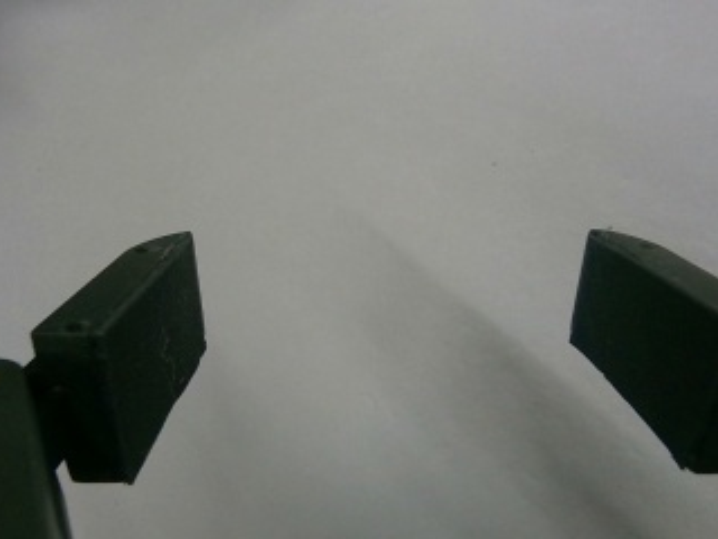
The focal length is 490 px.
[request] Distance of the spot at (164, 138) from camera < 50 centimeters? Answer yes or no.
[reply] yes
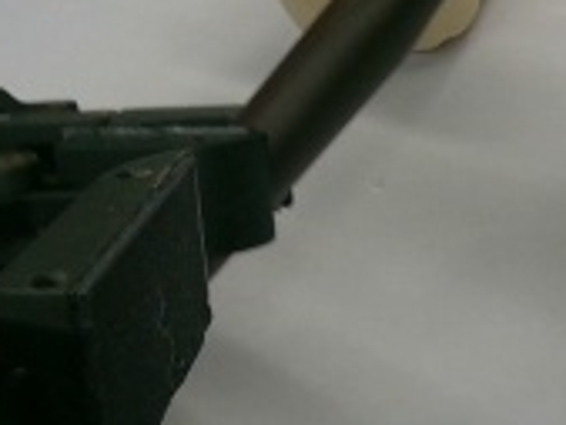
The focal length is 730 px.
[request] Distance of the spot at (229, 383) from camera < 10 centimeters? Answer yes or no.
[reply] no
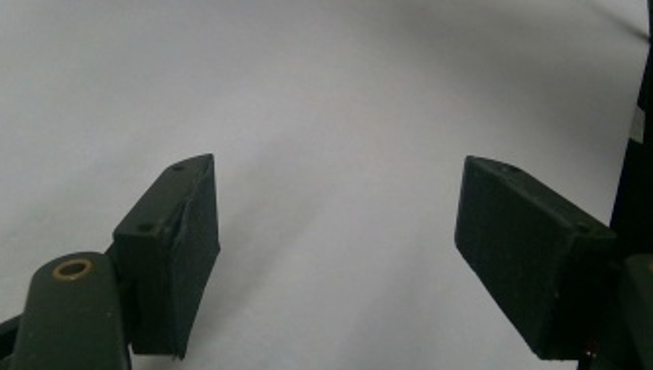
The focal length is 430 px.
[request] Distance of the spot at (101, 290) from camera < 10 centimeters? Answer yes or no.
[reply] yes
